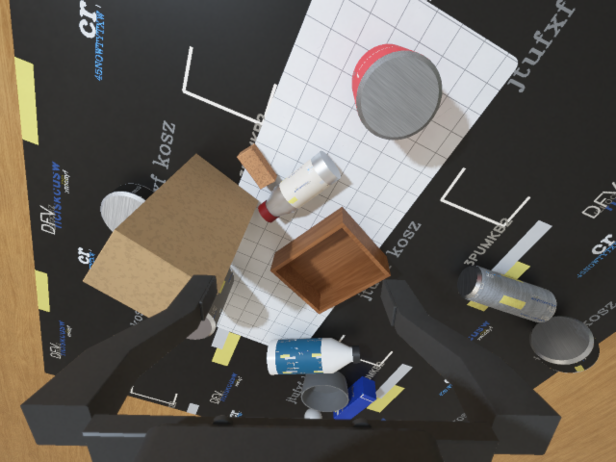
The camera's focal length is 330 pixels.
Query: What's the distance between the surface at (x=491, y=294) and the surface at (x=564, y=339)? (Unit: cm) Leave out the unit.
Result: 16.5
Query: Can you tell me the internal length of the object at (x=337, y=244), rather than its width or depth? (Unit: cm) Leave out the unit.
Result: 12.4
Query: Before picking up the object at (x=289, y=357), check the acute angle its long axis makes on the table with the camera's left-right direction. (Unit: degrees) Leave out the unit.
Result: 9
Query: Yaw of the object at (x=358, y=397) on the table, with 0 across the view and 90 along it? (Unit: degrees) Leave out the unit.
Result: 61
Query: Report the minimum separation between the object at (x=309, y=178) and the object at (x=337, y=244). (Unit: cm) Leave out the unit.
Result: 4.5
